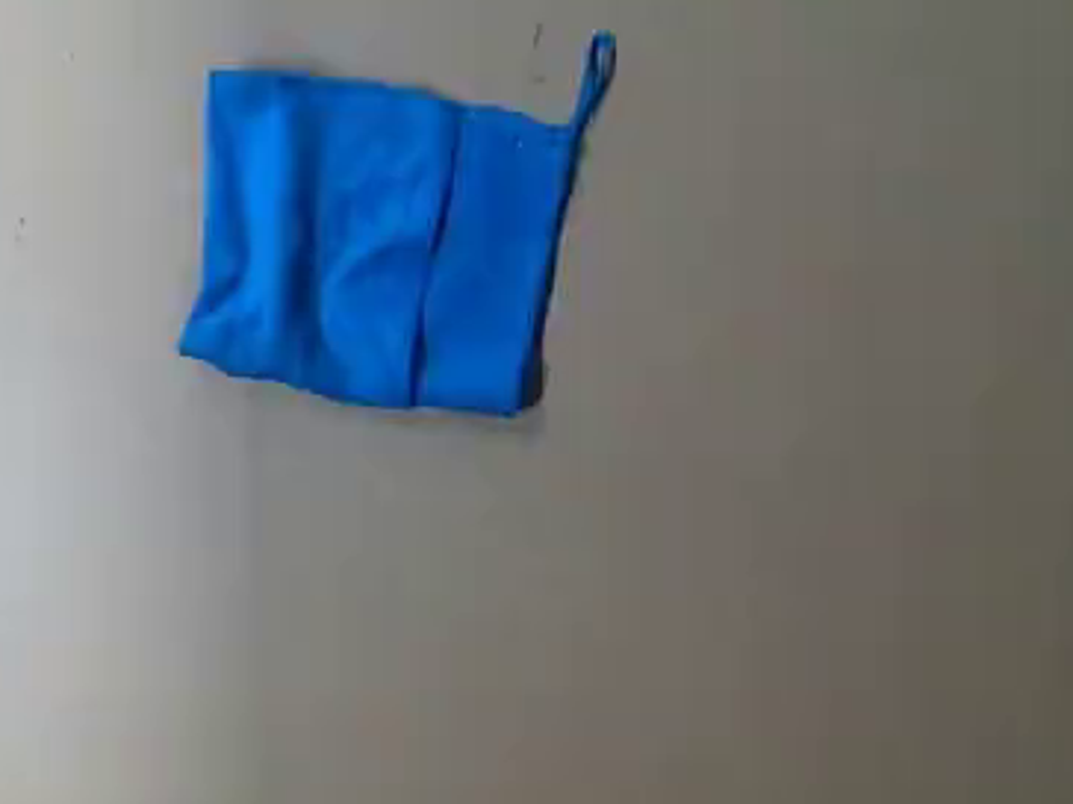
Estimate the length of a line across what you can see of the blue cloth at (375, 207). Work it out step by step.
Real span ≈ 17.1 cm
Opposite edges: (207, 188), (561, 228)
Span in pixels = √((561 - 207)² + (228 - 188)²) = 356 px
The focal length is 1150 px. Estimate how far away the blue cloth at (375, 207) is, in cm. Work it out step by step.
Distance from the camera = focal length · real span / span in pixels = 1150 · 17.1 / 356 = 55.2 cm
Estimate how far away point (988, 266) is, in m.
0.550
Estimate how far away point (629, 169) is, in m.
0.547
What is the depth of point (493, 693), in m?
0.597
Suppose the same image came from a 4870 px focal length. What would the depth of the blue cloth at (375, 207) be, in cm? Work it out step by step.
Distance from the camera = focal length · real span / span in pixels = 4870 · 17.1 / 356 = 233.9 cm
